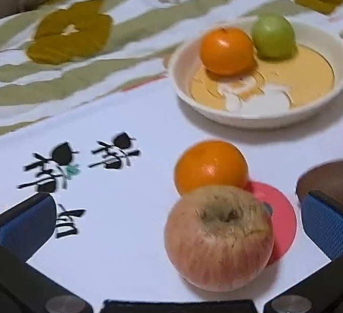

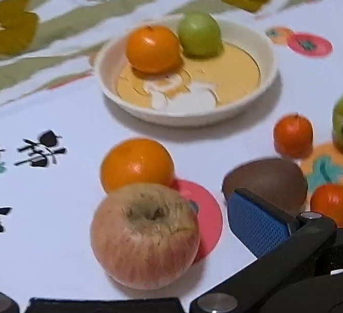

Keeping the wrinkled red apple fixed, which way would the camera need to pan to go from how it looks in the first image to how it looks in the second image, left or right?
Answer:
right
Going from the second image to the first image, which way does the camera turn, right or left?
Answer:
left
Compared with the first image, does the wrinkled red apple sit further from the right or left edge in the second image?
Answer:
right
